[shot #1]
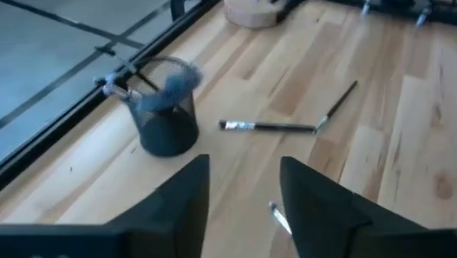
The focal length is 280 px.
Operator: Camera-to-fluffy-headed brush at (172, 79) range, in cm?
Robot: 28.9
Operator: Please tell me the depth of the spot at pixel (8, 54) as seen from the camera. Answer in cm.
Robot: 203.9
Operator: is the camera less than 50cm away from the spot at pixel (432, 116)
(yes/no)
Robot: Yes
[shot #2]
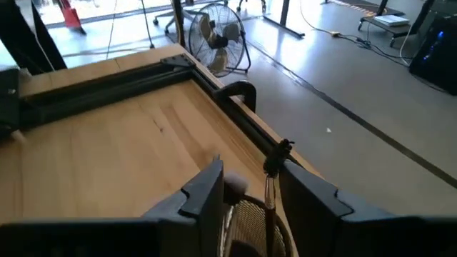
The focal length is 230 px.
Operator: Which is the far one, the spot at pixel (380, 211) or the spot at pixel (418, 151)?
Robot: spot at pixel (418, 151)
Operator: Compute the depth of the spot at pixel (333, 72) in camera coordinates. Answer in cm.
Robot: 222.1
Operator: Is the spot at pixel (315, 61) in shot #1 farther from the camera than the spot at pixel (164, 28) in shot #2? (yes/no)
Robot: No
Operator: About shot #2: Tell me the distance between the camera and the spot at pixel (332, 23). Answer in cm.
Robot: 316.2
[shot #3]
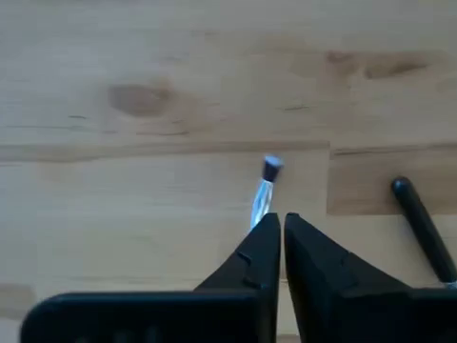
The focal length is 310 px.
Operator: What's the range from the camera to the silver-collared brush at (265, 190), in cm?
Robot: 17.3
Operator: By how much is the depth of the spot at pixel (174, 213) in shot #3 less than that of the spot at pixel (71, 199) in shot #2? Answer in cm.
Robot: 10.3
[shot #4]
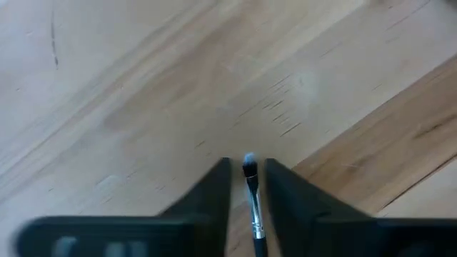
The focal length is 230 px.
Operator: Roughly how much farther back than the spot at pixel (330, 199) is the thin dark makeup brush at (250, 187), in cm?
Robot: 2.7
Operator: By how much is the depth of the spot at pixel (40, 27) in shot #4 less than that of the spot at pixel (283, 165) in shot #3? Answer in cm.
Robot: 8.4
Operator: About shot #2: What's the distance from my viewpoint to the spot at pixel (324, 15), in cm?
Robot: 333.5
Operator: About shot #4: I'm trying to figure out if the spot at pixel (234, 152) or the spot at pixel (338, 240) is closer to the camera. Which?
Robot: spot at pixel (338, 240)
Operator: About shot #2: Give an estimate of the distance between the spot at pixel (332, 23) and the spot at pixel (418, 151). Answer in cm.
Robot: 230.3
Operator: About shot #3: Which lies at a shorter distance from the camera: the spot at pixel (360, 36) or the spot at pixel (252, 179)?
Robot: spot at pixel (360, 36)
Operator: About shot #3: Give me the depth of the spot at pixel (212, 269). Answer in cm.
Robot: 19.5
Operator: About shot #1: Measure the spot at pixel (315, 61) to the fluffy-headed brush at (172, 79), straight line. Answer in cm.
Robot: 30.1
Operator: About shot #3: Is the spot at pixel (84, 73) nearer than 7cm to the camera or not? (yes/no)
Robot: No
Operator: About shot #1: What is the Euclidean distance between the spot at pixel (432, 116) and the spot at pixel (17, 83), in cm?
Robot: 220.9
